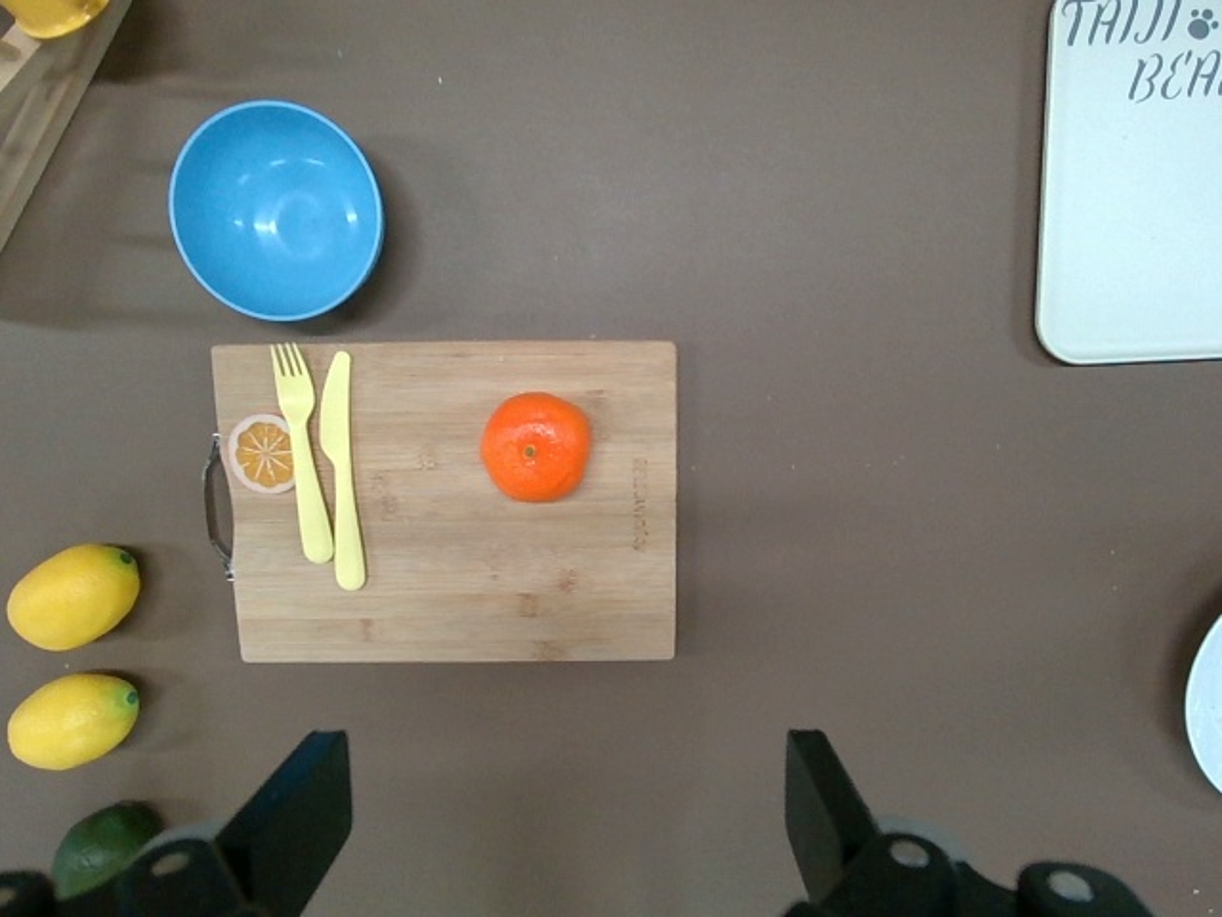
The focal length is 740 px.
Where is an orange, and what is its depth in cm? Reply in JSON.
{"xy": [537, 438], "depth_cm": 47.9}
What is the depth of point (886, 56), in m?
0.51
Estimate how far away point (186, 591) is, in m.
0.56
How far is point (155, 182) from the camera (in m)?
0.52
